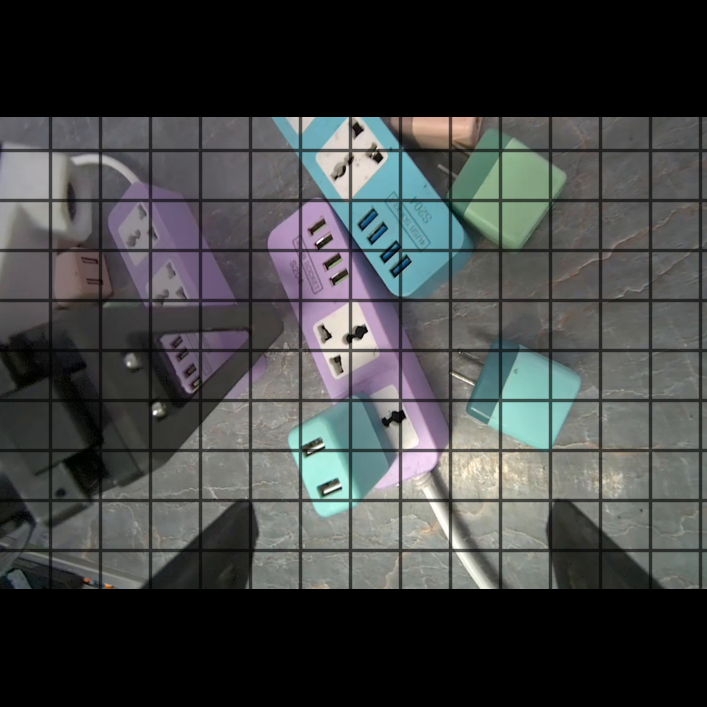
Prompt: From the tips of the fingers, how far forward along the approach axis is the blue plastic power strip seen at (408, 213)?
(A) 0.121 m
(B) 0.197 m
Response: A

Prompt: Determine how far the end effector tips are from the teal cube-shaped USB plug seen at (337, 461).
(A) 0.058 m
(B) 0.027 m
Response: A

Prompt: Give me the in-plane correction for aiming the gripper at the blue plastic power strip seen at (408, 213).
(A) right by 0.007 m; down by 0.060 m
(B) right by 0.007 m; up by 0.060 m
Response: B

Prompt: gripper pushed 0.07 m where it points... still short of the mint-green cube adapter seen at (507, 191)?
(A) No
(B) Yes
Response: B

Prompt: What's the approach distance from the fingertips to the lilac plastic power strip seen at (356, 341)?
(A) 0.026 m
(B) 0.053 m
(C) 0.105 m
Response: C

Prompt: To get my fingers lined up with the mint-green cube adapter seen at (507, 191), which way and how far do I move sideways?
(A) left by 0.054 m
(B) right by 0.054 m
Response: B

